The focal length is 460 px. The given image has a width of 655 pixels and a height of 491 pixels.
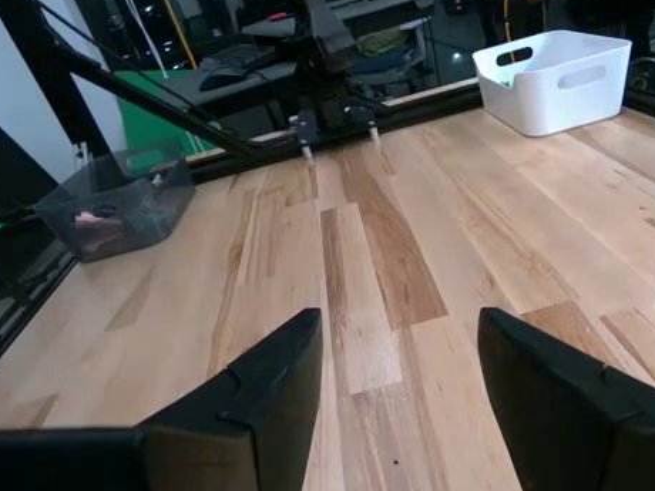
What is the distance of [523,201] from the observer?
0.43 m

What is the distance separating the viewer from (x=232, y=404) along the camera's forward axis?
6.4 cm

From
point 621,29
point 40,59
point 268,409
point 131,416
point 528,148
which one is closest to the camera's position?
point 268,409

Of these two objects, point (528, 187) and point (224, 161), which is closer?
point (528, 187)

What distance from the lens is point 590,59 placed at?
0.49m

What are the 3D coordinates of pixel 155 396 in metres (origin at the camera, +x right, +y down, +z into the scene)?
(-0.124, 0.110, 0.343)

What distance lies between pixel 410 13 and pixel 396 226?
865mm

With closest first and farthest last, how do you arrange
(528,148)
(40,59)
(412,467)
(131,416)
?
1. (412,467)
2. (131,416)
3. (528,148)
4. (40,59)

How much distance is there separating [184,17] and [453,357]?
4.00 m

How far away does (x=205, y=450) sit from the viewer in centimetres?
4.6

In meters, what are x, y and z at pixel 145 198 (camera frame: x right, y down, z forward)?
(-0.215, -0.056, 0.564)

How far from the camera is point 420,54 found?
312.6cm

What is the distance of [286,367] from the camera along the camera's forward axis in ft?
0.25

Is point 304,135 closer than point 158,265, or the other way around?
point 158,265

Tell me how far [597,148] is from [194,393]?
0.53 meters

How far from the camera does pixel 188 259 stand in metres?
0.52

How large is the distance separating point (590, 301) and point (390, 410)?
0.506ft

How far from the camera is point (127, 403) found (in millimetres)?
346

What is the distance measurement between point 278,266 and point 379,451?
0.24 m

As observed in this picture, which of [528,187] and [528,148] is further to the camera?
[528,148]

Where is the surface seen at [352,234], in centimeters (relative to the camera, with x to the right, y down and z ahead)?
(2.6, -1.2, 47.0)

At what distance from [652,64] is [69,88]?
0.79m

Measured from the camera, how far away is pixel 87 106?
29.52 inches
